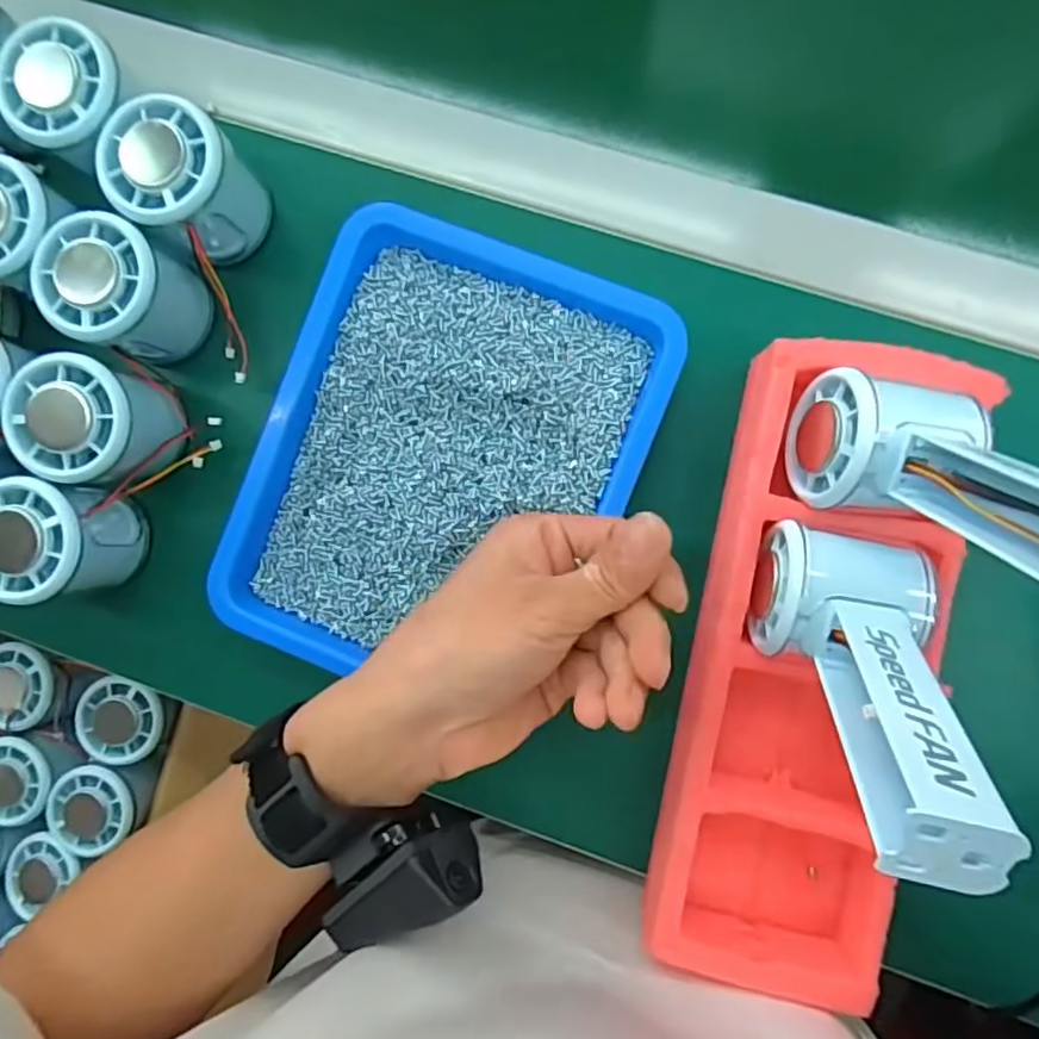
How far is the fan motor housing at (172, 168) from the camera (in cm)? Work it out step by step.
Edge pixels: (104, 125), (269, 230)
True size ≈ 9.2 cm
Size in pixels = √((269 - 104)² + (230 - 125)²) = 196 px
Focal length ≈ 680 px
Depth = focal length · true size / size in pixels = 680 · 9.2 / 196 = 31.9 cm
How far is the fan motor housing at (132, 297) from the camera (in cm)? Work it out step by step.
Edge pixels: (41, 238), (194, 353)
True size ≈ 9.1 cm
Size in pixels = √((194 - 41)² + (353 - 238)²) = 191 px
Depth = focal length · true size / size in pixels = 680 · 9.1 / 191 = 32.4 cm
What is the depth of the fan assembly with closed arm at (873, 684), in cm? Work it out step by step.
Edge pixels: (814, 530), (942, 889)
True size ≈ 13.1 cm
Size in pixels = √((942 - 814)² + (889 - 530)²) = 381 px
Depth = focal length · true size / size in pixels = 680 · 13.1 / 381 = 23.4 cm
